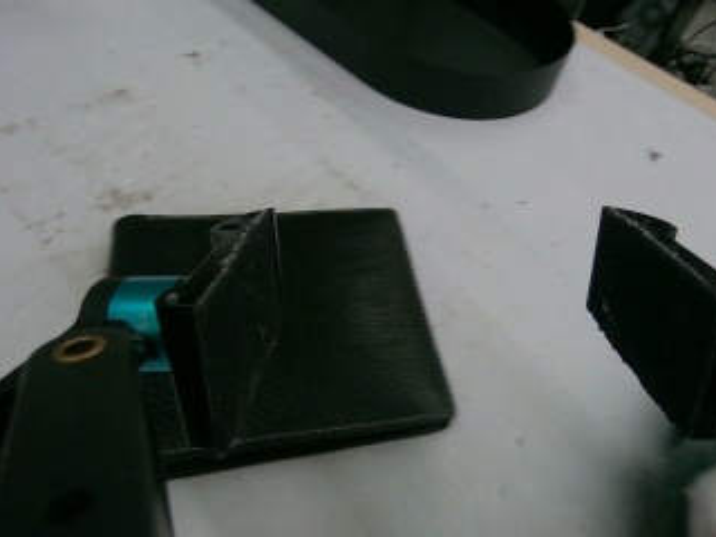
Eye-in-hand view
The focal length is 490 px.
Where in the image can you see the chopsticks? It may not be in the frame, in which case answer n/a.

n/a

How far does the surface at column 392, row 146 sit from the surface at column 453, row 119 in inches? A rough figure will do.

About 2 inches

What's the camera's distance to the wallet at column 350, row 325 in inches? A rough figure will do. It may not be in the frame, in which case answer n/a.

About 7 inches

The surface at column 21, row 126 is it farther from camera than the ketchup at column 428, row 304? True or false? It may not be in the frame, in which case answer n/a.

n/a

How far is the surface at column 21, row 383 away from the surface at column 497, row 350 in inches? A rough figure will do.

About 6 inches

